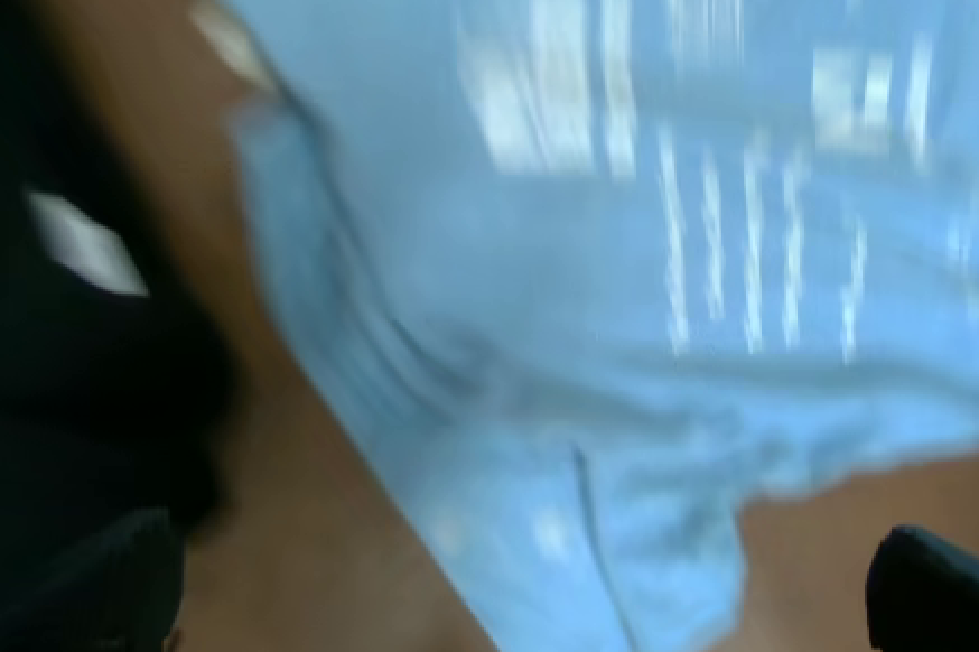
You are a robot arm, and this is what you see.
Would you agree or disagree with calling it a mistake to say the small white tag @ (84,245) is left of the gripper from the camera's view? disagree
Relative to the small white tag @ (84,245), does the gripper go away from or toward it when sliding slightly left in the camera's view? toward
